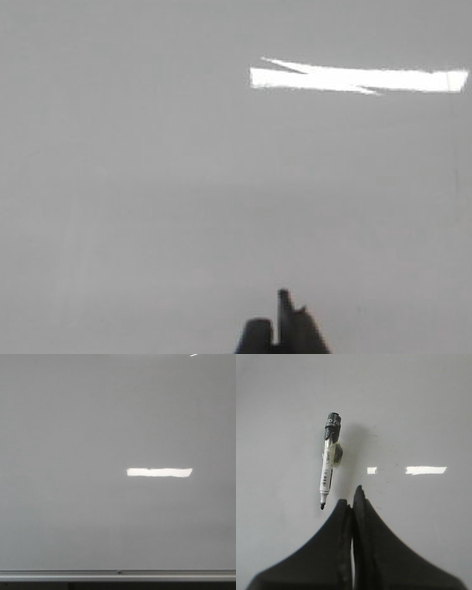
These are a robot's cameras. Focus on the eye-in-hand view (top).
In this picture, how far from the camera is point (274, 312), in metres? Roughly 0.343 metres from the viewpoint.
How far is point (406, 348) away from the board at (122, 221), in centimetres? About 16.9 centimetres, straight-line.
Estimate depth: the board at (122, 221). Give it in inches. I'd estimate 13.8 inches.
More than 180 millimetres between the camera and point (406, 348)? yep
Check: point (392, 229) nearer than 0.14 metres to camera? nope
